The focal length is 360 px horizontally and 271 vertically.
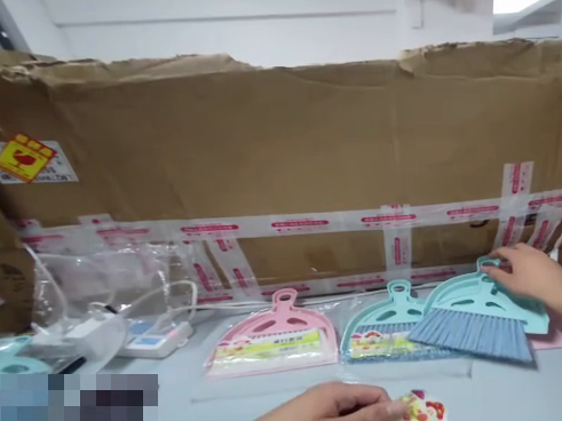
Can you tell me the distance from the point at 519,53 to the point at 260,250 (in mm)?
508

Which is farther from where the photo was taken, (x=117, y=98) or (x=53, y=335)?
(x=53, y=335)

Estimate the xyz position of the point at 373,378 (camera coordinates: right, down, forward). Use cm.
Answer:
(10.4, 26.6, 40.0)

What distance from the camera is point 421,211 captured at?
1.711ft

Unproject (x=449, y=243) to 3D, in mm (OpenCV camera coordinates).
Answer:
(274, 69, 555)

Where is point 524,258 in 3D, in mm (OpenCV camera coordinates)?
(325, 84, 424)

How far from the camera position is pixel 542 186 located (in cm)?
48.1

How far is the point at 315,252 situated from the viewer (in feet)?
1.967

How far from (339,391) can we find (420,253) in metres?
0.342

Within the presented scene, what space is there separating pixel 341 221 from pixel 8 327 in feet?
1.923

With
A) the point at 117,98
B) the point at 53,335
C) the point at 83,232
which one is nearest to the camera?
the point at 117,98

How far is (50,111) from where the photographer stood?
55.6 cm

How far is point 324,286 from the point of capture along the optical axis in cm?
64.2

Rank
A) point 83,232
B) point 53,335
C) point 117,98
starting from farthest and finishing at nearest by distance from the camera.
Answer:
point 83,232 > point 53,335 > point 117,98

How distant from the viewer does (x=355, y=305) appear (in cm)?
54.2

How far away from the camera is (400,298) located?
1.792 feet

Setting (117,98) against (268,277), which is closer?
(117,98)

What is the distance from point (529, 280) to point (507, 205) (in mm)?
170

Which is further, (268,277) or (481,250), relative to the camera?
(268,277)

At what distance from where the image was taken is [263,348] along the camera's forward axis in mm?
506

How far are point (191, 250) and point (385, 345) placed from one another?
352 mm

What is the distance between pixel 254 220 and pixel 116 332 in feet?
0.869

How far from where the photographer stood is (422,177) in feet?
1.651
